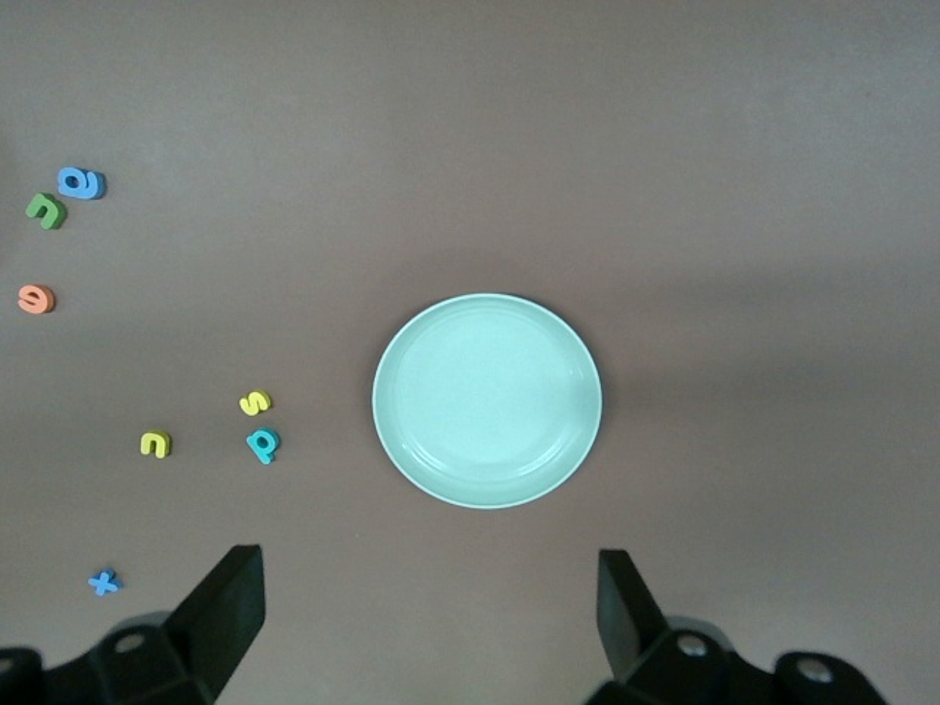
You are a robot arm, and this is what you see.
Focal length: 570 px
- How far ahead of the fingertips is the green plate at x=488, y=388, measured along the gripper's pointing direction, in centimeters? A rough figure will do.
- Approx. 35 centimeters
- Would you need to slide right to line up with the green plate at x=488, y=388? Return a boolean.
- True
